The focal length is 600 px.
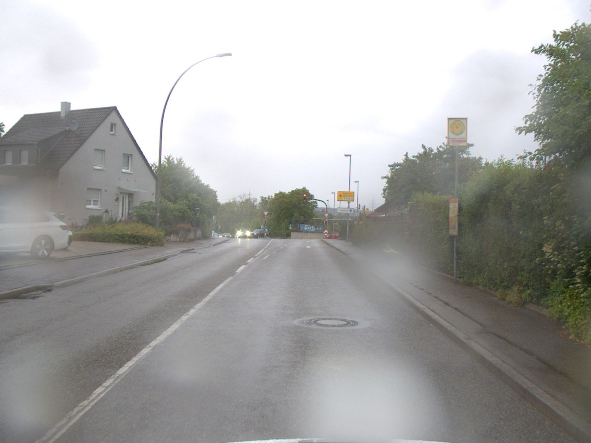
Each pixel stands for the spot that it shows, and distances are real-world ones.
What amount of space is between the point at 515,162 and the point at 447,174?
13709 mm

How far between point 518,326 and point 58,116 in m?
43.7

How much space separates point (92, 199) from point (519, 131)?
3768 cm

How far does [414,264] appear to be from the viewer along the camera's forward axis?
20.5 meters

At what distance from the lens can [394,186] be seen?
2557 cm

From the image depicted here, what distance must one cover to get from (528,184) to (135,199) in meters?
38.2

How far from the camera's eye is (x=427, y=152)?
26877 millimetres

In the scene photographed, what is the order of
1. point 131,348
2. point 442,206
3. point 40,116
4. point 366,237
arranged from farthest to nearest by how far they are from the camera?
1. point 40,116
2. point 366,237
3. point 442,206
4. point 131,348

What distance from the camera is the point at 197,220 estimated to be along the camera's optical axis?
4483cm

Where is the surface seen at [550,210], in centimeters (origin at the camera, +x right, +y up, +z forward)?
(378, 15, 871)

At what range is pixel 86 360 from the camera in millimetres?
6467

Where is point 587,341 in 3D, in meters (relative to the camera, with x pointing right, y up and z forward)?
(3.50, -1.37, 7.04)

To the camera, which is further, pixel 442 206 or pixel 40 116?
pixel 40 116

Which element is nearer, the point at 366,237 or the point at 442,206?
the point at 442,206

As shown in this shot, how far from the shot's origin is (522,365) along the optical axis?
5893 millimetres

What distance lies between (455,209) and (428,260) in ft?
14.3

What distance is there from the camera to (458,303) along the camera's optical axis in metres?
10.2

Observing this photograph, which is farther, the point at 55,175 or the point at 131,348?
the point at 55,175

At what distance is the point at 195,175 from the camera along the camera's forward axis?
76.4 m

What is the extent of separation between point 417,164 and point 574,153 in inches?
762

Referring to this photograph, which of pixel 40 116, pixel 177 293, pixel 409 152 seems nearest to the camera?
pixel 177 293

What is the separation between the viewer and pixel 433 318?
9240 millimetres

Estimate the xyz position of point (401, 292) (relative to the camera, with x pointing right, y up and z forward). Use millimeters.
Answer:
(2205, -1418, 12342)
